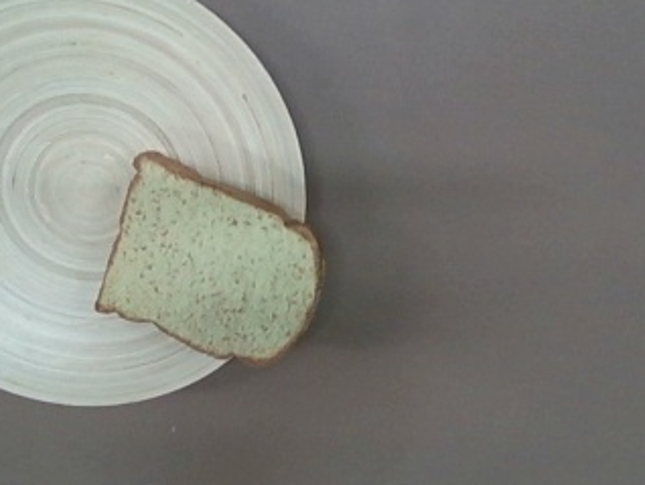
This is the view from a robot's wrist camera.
- Would the bread at (211, 266) be cut away before the middle if you cropped the photo bit by bit from its right side?
- no
- With pixel columns counted from the left edge, is the plate at (5, 114)'s column minus the centre column negative or positive?
- negative
